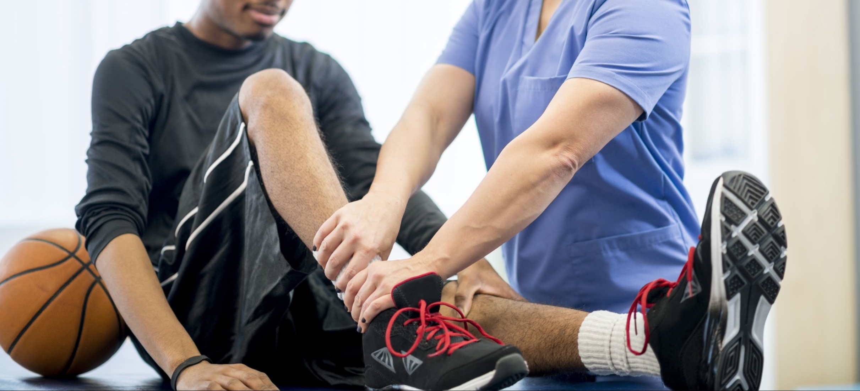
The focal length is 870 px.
[request] Where along the depth axis is the surface at (580, 95), counting from the camera?
[reply] Depth: 1.14m.
[request] Need depth of the black long-sleeve shirt from the camera.
[reply] 1.60m or so.
[request] In the actual world, the black long-sleeve shirt @ (186, 119) is how far from the black athletic shorts @ (253, 275)?
[reply] About 0.46m.
[request] Next: the surface at (711, 322) or the black athletic shorts, which is closer to the camera?
[reply] It looks like the surface at (711, 322) is nearer.
[request] Which has more distance from the camera: the white ankle sock or the surface at (94, 219)?
[reply] Probably the surface at (94, 219).
[request] the depth at the scrub top pocket @ (624, 265)?
[reply] About 1.37m from the camera.
